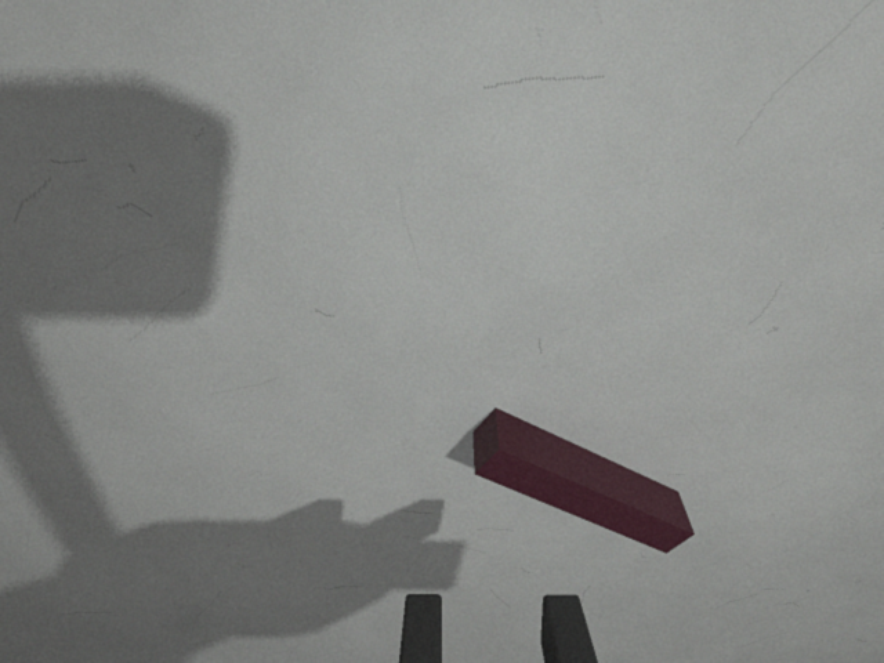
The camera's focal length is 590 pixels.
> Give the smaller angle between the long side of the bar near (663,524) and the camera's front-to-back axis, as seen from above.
60°
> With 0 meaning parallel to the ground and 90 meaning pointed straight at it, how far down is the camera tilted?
53°
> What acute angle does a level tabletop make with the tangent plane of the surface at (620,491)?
90°
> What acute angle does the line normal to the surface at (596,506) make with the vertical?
0°
